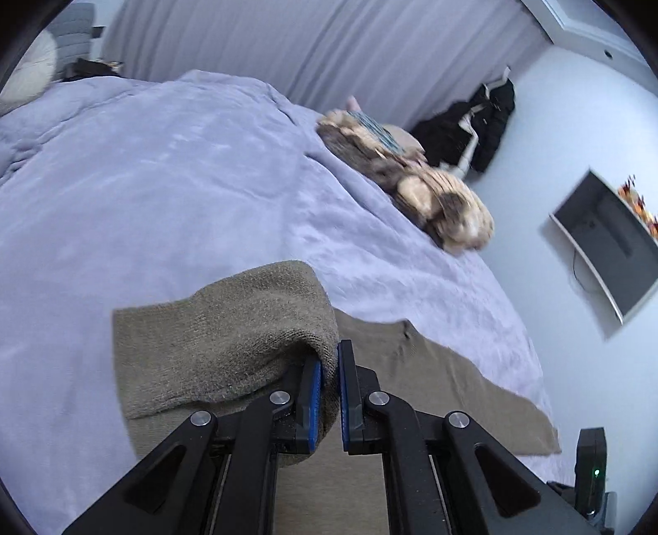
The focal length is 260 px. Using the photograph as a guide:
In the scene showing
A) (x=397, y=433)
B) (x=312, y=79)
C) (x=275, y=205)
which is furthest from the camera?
(x=312, y=79)

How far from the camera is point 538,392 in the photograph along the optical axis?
0.381 m

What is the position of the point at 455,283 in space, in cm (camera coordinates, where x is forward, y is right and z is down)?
(52.9, 28.6, 3.4)

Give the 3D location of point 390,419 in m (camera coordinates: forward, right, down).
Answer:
(0.064, 0.018, 0.044)

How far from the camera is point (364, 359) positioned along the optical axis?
295 millimetres

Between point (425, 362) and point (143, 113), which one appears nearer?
point (425, 362)

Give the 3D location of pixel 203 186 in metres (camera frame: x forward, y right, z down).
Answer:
(0.370, -0.206, -0.135)

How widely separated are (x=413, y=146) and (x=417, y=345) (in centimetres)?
103.2

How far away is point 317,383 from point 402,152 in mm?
1103

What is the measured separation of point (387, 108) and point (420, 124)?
0.301 metres

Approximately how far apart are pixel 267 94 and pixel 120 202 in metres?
0.969

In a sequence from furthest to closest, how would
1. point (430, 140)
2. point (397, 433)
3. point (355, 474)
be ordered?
point (430, 140) > point (355, 474) > point (397, 433)

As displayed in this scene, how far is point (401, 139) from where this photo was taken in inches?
43.09

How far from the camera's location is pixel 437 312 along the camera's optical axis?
421 millimetres

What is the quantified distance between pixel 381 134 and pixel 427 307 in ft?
2.894

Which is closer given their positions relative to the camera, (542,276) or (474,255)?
(474,255)

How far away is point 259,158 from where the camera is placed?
0.519 meters

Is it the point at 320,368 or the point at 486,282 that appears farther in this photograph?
the point at 486,282

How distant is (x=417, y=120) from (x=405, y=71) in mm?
398

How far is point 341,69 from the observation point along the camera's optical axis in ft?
3.961

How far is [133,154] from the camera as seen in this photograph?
13.12 inches

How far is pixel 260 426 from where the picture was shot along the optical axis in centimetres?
6.0

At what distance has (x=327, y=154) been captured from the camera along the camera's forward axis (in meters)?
0.637
